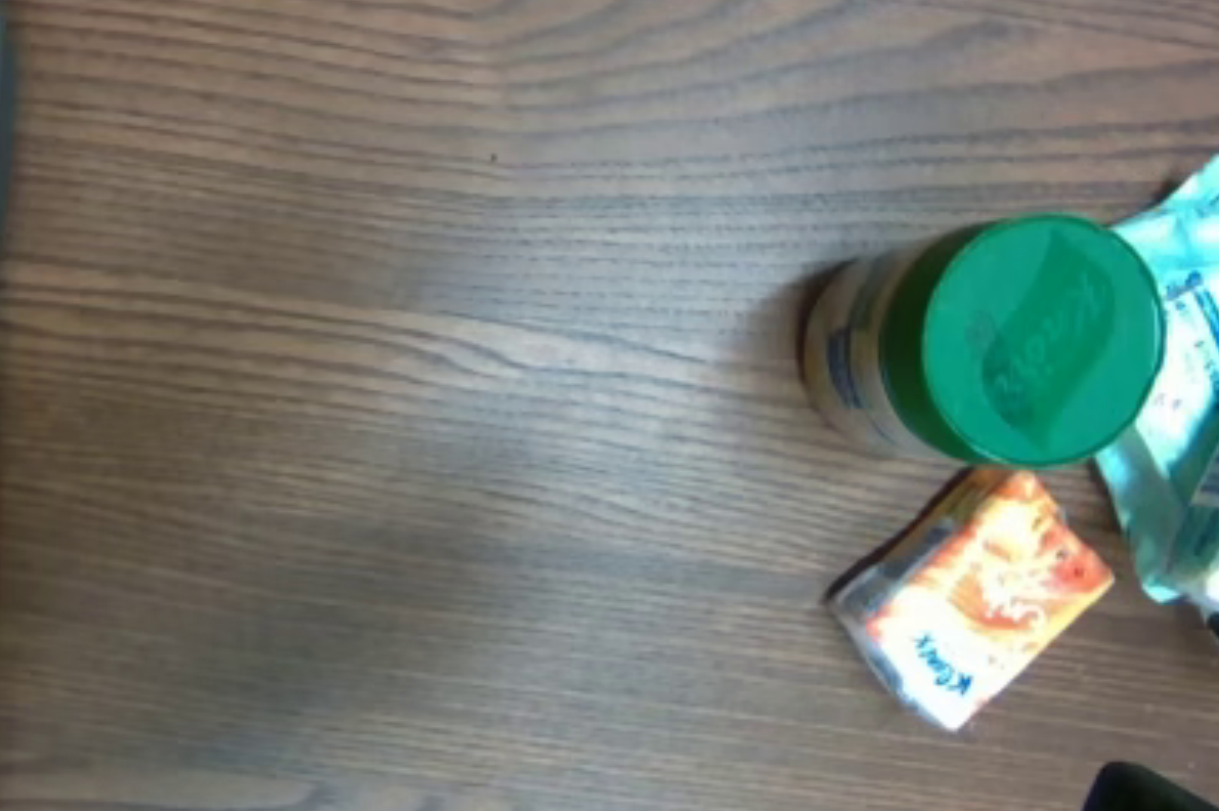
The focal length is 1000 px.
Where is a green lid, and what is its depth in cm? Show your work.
Position in the image: (1020, 327)
Endpoints: (1022, 219), (1022, 465)
Apparent span = 465 - 219 = 246 px
Physical span ~ 5.9 cm
Distance = focal length * physical span / apparent span = 1000 * 5.9 / 246 = 24.0 cm
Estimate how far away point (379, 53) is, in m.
0.32
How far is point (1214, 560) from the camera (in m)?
0.29
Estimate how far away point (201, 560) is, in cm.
33.2
